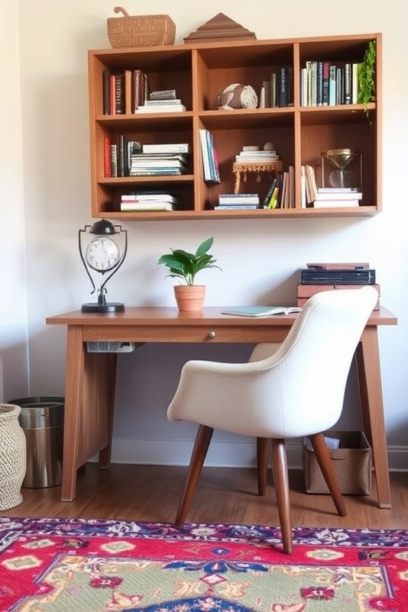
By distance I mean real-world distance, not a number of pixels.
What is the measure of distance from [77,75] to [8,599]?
2.48 m

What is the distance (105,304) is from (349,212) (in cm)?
111

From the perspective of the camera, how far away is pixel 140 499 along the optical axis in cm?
322

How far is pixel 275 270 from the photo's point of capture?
367 cm

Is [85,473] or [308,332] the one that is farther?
[85,473]

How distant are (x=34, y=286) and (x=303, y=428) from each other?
5.72 ft

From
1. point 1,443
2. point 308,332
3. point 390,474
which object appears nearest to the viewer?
point 308,332

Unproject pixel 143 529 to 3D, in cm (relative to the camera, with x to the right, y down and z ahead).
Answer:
(-22, 81, 284)

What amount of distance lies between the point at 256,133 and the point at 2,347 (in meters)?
1.54

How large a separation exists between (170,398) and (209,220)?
873 mm

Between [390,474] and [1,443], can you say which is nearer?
[1,443]

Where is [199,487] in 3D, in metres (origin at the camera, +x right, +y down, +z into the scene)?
(-0.02, 0.78, 3.36)

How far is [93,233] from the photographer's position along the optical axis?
3.34m

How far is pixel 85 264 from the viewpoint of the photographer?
3704 millimetres

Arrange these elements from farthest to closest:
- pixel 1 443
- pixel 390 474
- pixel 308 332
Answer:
pixel 390 474 → pixel 1 443 → pixel 308 332

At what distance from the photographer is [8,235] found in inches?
145

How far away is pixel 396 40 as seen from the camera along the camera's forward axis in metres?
3.52

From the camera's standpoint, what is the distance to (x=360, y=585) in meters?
2.31

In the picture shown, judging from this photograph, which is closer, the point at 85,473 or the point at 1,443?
the point at 1,443

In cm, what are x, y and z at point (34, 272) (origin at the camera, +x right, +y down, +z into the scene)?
(-84, -17, 384)

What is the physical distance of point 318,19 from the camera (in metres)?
3.56

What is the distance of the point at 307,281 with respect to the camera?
333 centimetres

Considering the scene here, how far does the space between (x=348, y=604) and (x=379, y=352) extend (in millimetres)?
1365
